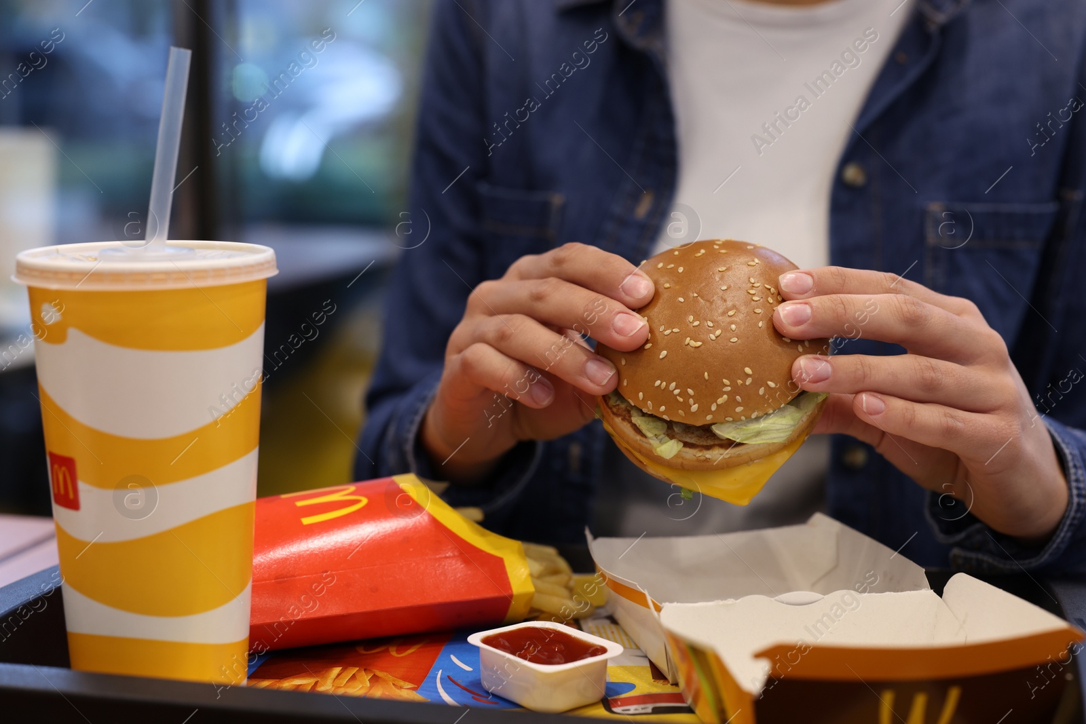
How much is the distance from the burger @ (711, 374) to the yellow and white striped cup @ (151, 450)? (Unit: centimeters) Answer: 22.2 cm
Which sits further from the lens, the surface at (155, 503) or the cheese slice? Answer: the cheese slice
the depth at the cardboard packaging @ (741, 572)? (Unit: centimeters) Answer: 51.1 cm
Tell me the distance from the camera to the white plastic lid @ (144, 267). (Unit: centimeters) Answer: 37.0 cm
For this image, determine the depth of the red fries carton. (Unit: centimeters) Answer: 47.0 cm
